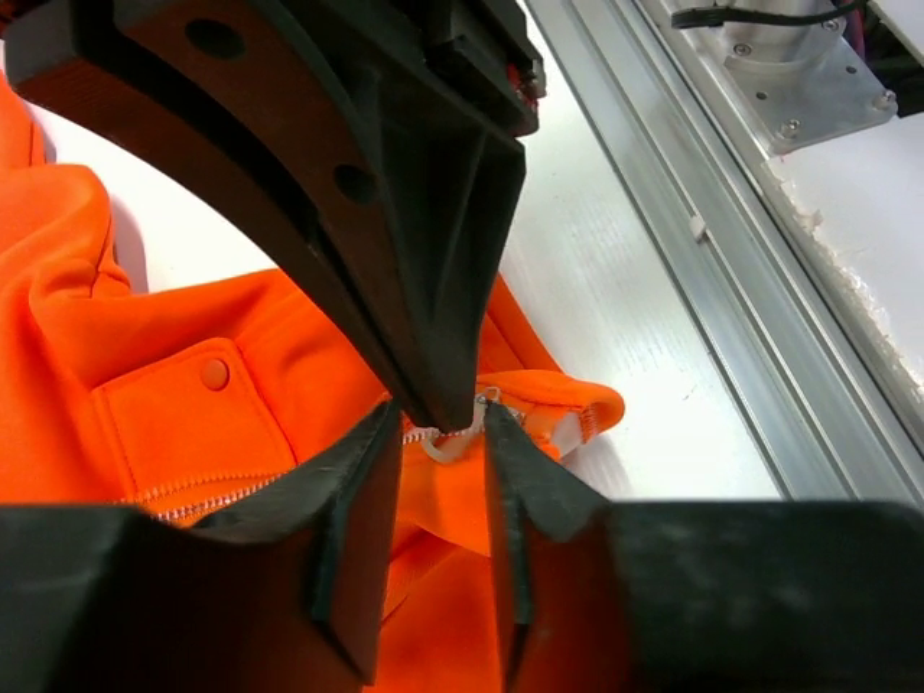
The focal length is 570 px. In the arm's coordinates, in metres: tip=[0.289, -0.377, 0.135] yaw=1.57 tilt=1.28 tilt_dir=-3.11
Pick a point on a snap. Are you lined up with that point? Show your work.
Snap: at (215, 376)
Spot straight below the gripper: (442, 417)
Error right in the picture ≈ -0.127 m
Error up in the picture ≈ 0.054 m
Picture right, in the arm's axes = (cos(yaw), sin(yaw)) = (cos(1.57), sin(1.57)) = (0.001, 1.000)
Picture up, in the arm's axes = (-sin(yaw), cos(yaw)) = (-1.000, 0.001)
Move = error right * picture right + error up * picture up = -0.127 * (0.001, 1.000) + 0.054 * (-1.000, 0.001) = (-0.054, -0.127) m
Goal = tip + move = (0.289, -0.377) + (-0.054, -0.127) = (0.235, -0.504) m
Distance to move = sqrt((-0.054)^2 + (-0.127)^2) = 0.138 m
Lined up (within 0.02 m)? 0.138 >= 0.02, so no
